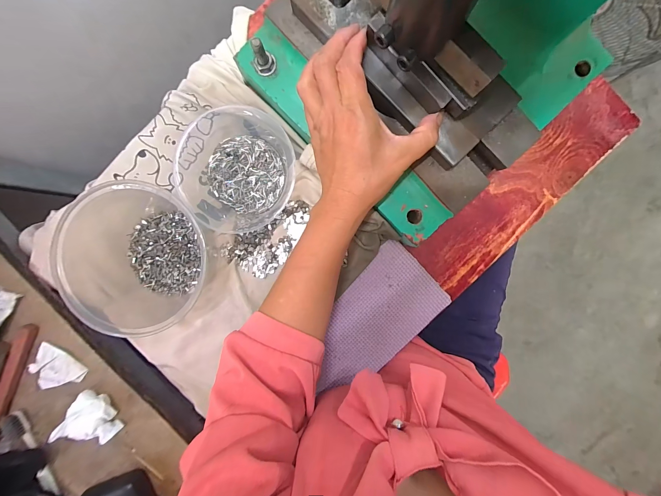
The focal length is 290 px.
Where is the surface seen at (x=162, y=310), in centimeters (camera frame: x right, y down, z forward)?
(-19.3, 7.2, 33.0)

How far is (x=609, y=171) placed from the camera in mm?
1061

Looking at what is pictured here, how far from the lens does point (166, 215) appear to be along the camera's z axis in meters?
0.33

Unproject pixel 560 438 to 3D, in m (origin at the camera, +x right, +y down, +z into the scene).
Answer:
(0.888, 0.735, 1.107)

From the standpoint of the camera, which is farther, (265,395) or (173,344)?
(173,344)

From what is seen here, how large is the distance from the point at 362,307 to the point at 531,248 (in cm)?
101.7

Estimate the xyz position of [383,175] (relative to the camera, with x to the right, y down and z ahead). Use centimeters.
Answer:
(4.3, -5.9, 23.3)

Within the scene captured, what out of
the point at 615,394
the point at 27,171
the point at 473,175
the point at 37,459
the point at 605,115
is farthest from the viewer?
the point at 615,394

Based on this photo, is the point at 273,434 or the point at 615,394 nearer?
the point at 273,434

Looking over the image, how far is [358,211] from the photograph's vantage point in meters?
0.24

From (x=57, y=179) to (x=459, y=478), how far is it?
648 mm

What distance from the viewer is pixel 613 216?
109.4cm

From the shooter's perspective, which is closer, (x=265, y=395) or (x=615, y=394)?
(x=265, y=395)

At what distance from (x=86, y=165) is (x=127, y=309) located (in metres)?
0.32

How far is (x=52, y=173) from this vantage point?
455mm

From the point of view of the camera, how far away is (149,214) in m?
0.33

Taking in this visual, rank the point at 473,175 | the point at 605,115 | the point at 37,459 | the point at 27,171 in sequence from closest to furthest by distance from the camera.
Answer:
the point at 473,175, the point at 37,459, the point at 605,115, the point at 27,171

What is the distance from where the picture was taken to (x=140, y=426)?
311 mm

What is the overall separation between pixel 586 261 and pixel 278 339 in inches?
52.64

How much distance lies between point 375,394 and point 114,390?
28.2 centimetres

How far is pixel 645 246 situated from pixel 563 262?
0.35 m

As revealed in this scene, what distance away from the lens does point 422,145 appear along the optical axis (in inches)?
9.02

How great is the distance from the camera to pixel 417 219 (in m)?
0.29
